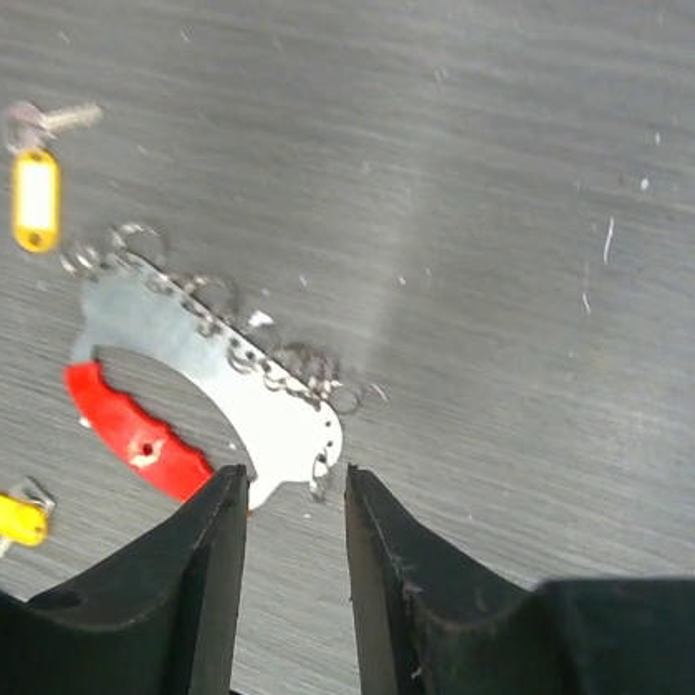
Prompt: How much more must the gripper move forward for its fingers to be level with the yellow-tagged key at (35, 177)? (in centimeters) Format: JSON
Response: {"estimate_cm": 20.3}

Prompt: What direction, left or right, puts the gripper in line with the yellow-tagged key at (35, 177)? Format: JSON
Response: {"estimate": "left"}

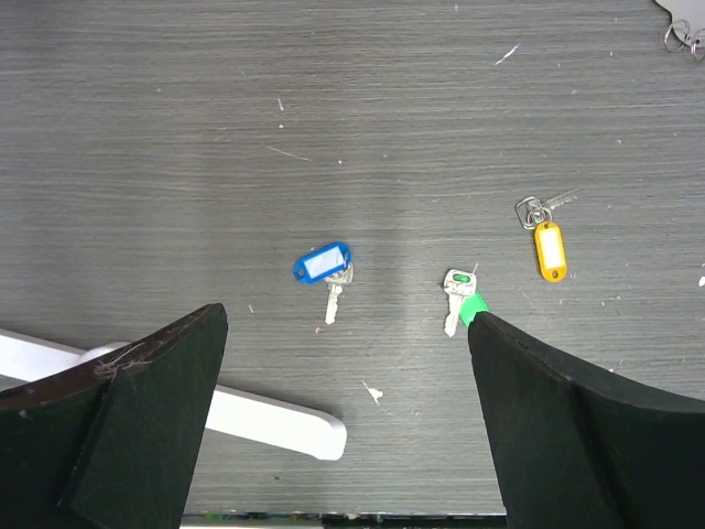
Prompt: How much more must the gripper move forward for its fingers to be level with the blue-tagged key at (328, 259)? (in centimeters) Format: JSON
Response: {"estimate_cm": 13.9}

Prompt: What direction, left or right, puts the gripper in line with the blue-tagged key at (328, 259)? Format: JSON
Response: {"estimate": "left"}

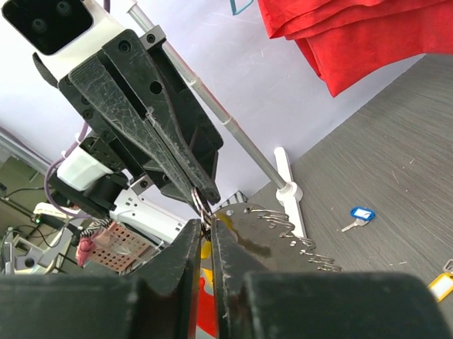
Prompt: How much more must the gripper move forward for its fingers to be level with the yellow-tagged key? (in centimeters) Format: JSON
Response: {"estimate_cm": 7.8}

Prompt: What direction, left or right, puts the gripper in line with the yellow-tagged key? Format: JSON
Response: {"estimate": "right"}

